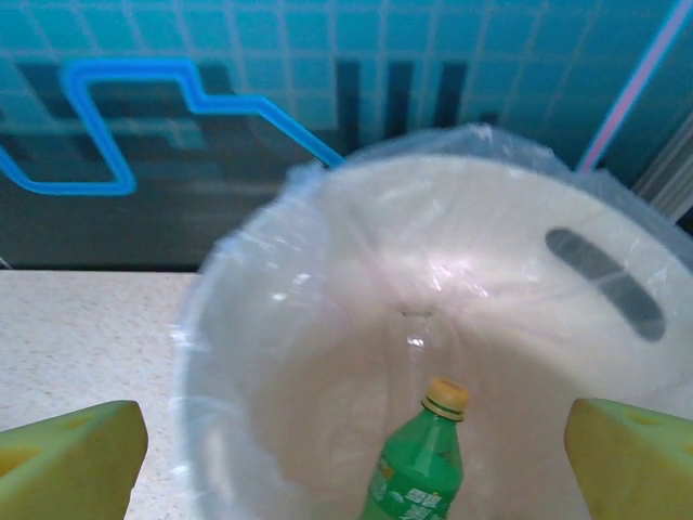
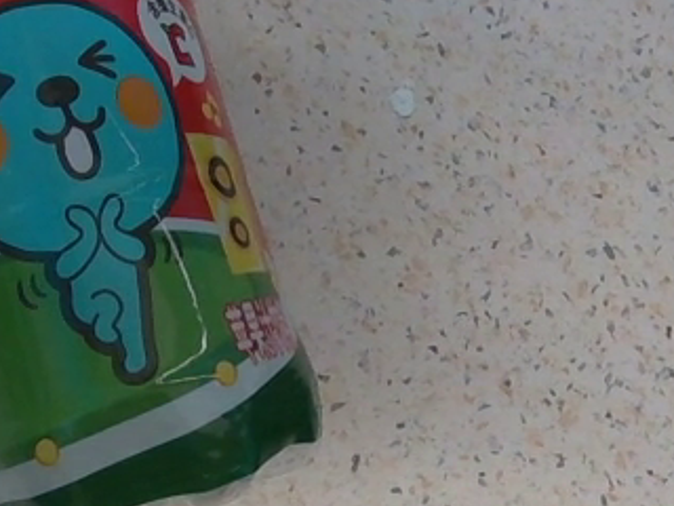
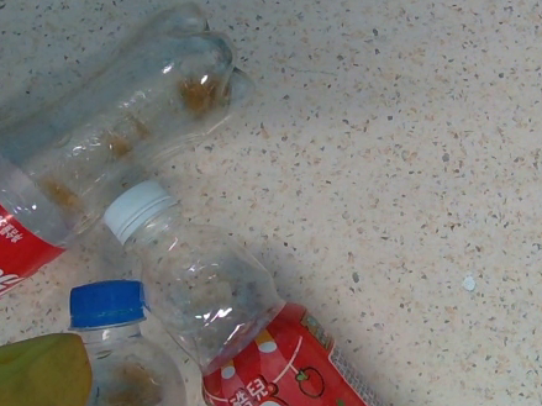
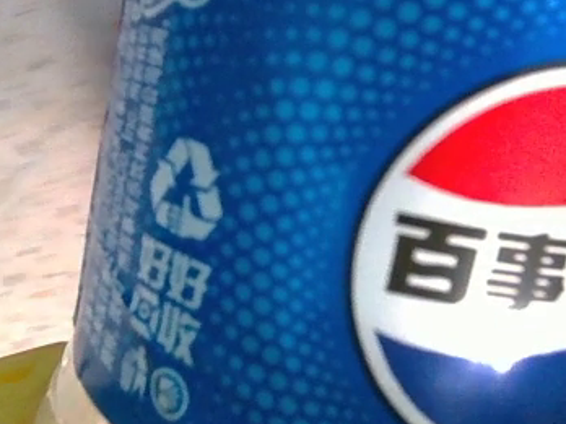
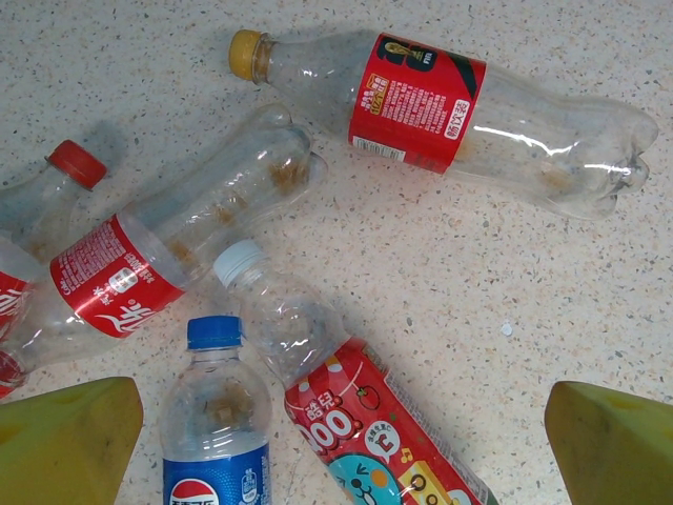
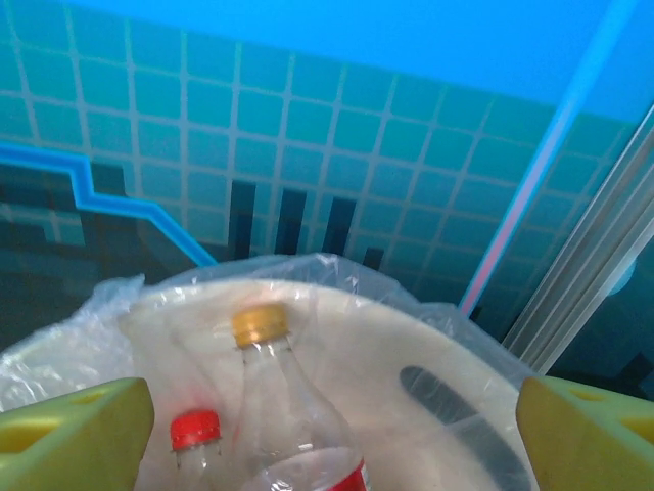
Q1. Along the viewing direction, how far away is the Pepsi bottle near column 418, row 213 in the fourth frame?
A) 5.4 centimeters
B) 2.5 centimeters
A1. A)

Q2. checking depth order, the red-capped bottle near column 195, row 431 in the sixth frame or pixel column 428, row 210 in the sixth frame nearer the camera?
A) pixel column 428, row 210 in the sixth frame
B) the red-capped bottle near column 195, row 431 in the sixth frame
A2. B)

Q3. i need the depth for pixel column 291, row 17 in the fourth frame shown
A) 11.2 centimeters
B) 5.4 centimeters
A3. B)

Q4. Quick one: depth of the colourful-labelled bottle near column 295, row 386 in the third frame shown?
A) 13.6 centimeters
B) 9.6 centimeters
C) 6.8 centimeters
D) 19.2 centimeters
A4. D)

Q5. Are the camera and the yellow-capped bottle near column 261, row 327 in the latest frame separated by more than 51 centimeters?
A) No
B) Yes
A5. A)

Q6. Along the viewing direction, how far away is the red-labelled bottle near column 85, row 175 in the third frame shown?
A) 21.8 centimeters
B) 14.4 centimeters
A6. A)

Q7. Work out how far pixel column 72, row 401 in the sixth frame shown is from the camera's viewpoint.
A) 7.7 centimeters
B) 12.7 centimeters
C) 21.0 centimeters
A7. A)

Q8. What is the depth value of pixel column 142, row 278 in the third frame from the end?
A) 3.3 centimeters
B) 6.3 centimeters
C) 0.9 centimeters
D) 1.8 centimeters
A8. B)

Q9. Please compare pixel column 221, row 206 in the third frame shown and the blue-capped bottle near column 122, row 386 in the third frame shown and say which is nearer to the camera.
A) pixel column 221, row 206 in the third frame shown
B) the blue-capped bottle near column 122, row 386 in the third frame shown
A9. B)

